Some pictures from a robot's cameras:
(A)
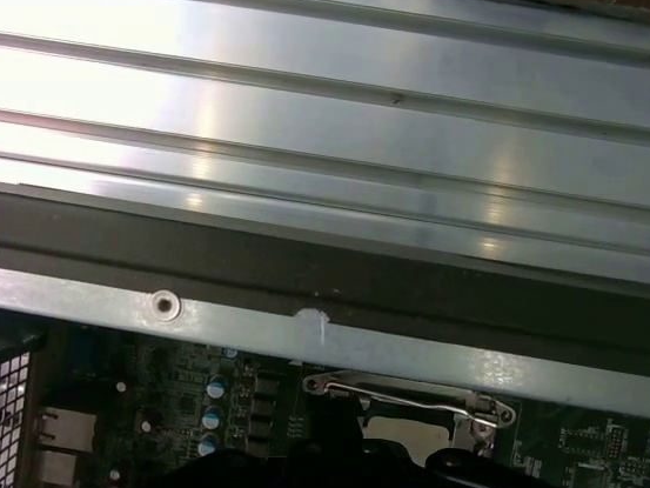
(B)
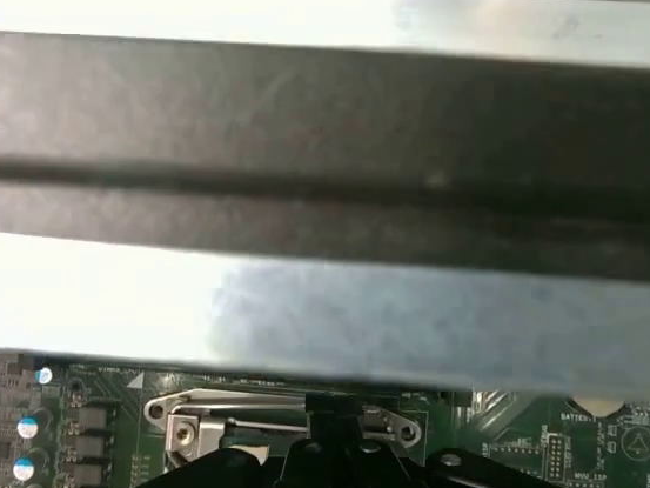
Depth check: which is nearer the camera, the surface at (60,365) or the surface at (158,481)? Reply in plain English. Measured from the camera, the closer of the surface at (60,365) and the surface at (158,481) is the surface at (158,481).
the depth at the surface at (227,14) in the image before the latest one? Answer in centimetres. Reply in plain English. The surface at (227,14) in the image before the latest one is at a depth of 24.2 cm.
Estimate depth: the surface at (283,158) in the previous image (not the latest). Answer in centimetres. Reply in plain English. The camera is separated from the surface at (283,158) in the previous image (not the latest) by 24.9 cm.
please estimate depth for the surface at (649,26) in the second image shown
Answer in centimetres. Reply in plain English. Looking through the camera, the surface at (649,26) in the second image shown is about 20.6 cm away.
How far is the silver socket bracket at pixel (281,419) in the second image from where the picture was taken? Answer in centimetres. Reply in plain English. Seen from the camera, the silver socket bracket at pixel (281,419) in the second image lies at a depth of 17.3 cm.
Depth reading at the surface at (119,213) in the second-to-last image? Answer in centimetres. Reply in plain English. The surface at (119,213) in the second-to-last image is at a depth of 7.2 cm.
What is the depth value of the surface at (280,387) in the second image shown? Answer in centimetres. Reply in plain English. The surface at (280,387) in the second image shown is at a depth of 17.6 cm.
